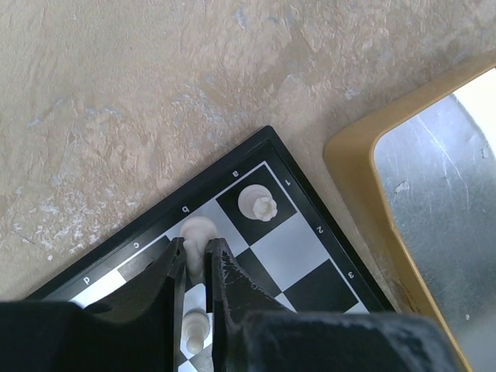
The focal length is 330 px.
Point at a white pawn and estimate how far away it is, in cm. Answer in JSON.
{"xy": [256, 204], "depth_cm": 16.6}
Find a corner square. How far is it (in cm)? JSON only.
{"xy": [254, 229], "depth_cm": 17.6}
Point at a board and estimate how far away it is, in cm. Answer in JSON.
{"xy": [293, 251], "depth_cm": 17.9}
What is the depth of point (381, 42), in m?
0.189
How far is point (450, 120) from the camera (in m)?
0.193
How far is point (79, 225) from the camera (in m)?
0.187
